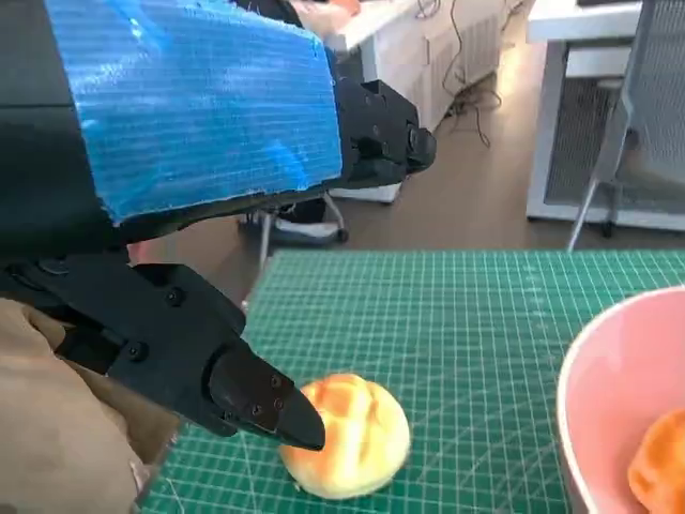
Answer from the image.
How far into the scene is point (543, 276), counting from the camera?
roughly 37.9 cm
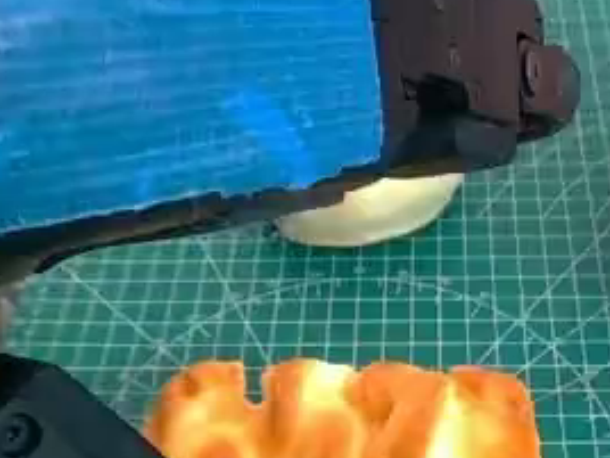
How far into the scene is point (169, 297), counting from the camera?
roughly 32.9 cm
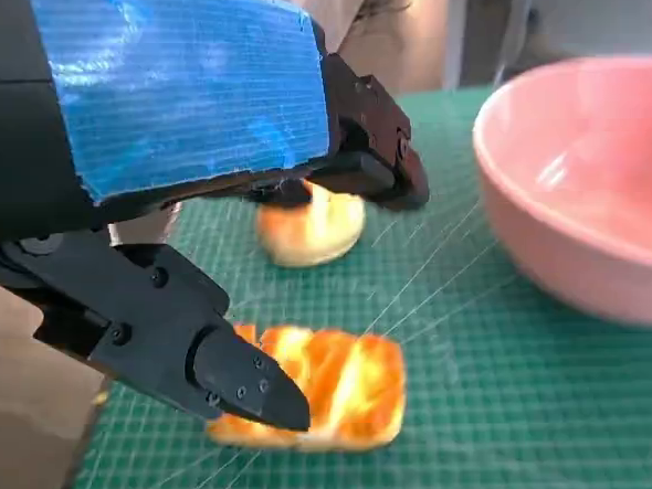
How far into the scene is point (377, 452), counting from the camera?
roughly 22.8 cm
